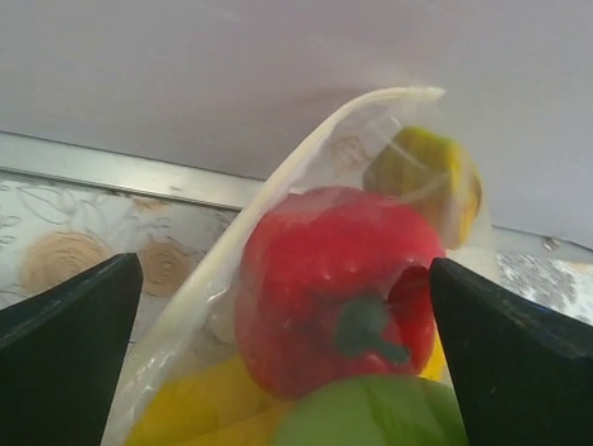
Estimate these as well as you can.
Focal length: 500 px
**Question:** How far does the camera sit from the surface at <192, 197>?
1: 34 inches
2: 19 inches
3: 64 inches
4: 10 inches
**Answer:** 4: 10 inches

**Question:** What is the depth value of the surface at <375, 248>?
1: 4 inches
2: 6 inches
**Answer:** 2: 6 inches

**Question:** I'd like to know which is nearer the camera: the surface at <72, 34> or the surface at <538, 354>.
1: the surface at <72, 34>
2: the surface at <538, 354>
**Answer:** 2: the surface at <538, 354>

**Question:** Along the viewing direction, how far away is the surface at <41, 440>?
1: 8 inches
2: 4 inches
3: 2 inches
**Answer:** 2: 4 inches

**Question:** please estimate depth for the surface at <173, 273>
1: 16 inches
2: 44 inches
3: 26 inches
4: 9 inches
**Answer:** 4: 9 inches

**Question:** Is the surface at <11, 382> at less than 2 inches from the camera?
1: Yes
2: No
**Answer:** 2: No

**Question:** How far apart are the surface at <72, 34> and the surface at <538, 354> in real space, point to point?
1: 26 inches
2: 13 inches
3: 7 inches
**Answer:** 3: 7 inches

